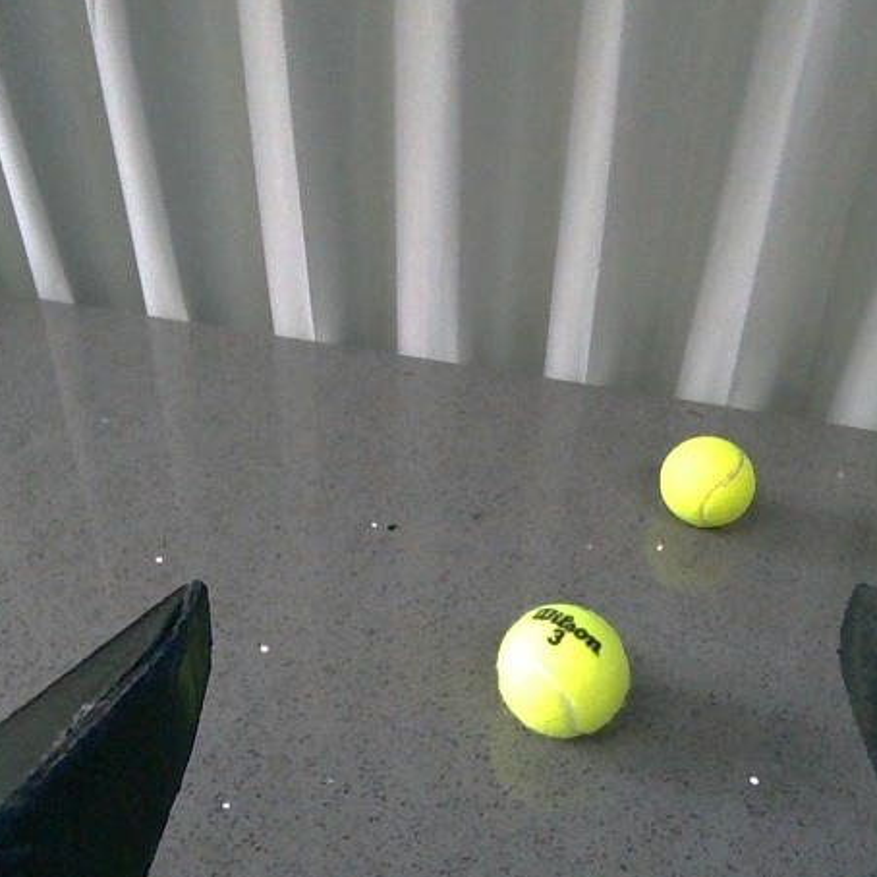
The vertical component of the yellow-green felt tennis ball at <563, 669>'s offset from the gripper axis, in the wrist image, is 20.9 cm down.
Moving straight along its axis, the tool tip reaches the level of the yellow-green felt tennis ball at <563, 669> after 19.5 cm.
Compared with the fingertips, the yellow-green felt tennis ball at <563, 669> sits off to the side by 4.7 cm to the right.
